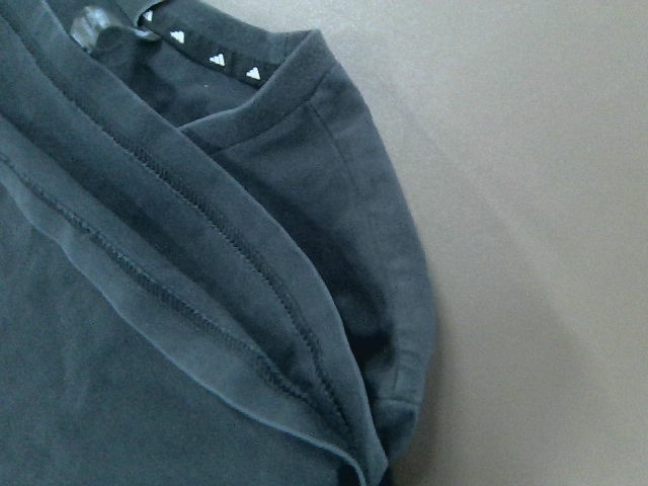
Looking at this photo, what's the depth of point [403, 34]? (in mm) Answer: 194 mm.
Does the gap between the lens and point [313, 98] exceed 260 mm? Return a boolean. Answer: False
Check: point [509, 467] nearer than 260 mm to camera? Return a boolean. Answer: True
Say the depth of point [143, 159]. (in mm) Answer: 196 mm.
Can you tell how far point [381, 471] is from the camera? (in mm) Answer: 171 mm.
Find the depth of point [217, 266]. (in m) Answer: 0.192 m.
